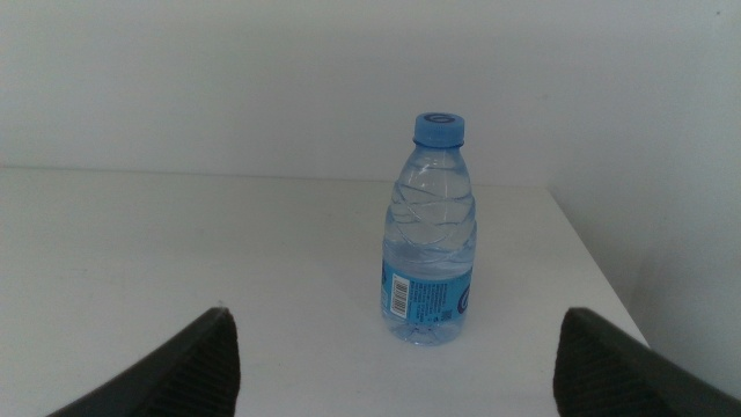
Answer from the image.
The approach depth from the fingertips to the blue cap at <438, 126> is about 224 mm.
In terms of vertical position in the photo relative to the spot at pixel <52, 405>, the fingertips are further up.
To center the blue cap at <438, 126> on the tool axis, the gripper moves 36 mm right and 9 mm up.
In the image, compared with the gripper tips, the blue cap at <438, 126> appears higher.
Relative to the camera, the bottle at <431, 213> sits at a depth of 344 mm.
